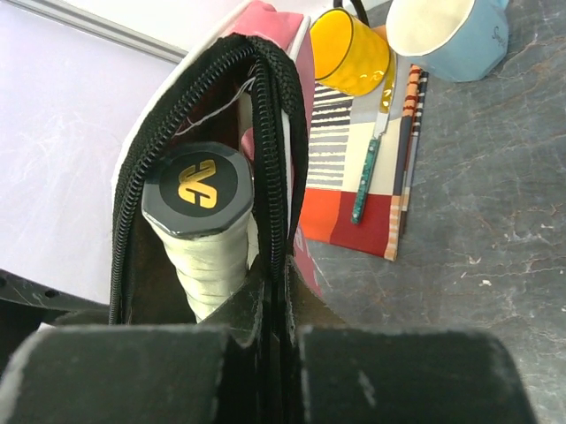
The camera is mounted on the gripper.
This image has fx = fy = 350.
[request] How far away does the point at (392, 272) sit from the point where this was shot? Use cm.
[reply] 43.2 cm.
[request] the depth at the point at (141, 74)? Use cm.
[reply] 75.8 cm.
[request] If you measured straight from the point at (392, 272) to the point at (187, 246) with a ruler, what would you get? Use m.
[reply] 0.372 m.
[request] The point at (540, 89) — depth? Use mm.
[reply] 326 mm.
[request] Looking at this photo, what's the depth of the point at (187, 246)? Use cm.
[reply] 10.6 cm.
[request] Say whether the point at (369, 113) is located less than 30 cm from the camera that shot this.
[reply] Nope.
